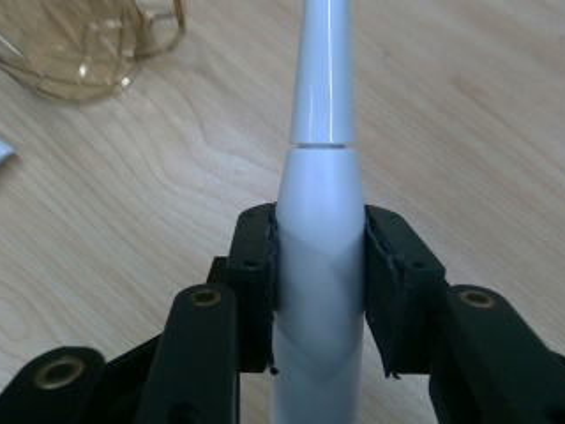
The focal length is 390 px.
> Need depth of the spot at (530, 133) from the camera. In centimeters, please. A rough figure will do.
18 centimeters from the camera.
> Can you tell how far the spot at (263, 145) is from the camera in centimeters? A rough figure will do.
Around 19 centimeters.
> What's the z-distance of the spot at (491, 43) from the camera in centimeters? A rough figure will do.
About 20 centimeters from the camera.
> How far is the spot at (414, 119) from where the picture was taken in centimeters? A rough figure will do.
Around 19 centimeters.
